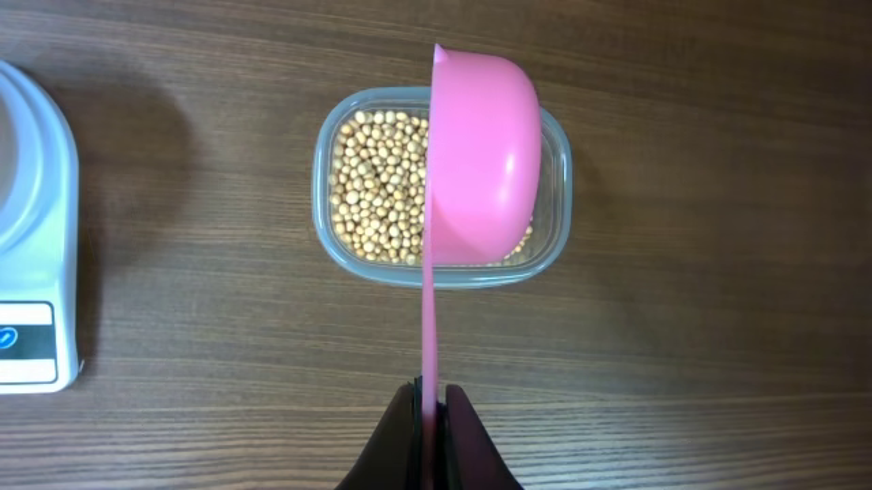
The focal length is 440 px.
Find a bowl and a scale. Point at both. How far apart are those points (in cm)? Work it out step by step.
Bowl: at (406, 100), depth ≈ 26.8 cm
Scale: at (37, 147), depth ≈ 26.7 cm
Difference across the image ≈ 22.7 cm
Depth difference = 26.8 - 26.7 = 0.1 cm
Total distance = sqrt(difference across the image^2 + depth difference^2) = sqrt(22.7^2 + 0.1^2) = 22.7 cm
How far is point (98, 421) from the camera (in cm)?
30.4
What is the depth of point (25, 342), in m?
0.280
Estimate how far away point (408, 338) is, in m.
0.340
